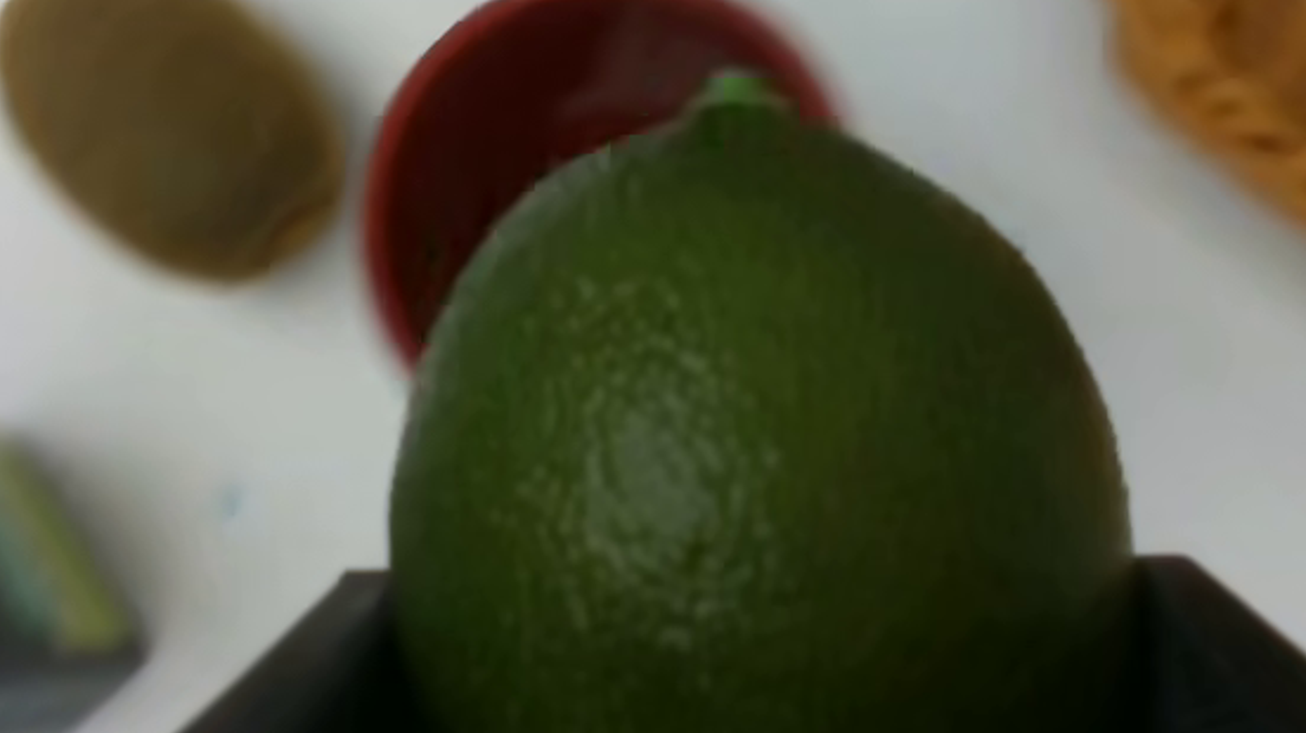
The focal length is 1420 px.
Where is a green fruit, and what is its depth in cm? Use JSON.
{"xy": [760, 481], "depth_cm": 8.7}
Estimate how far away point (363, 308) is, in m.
0.328
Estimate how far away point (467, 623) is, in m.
0.093
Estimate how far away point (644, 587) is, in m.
0.087
